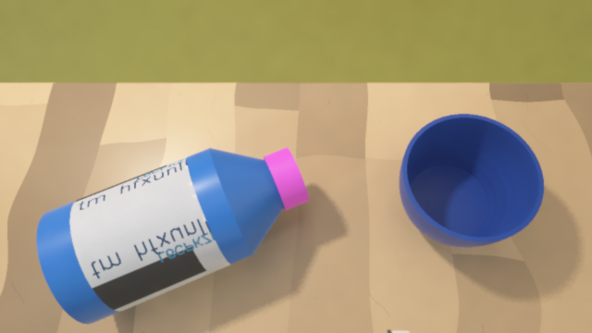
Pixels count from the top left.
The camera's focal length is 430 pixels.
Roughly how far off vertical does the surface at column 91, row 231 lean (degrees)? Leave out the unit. 89
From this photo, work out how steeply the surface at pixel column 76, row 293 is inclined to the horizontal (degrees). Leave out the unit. 45
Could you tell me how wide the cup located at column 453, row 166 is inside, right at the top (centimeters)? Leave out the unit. 6.0
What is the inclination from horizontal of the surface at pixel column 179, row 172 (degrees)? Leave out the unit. 27
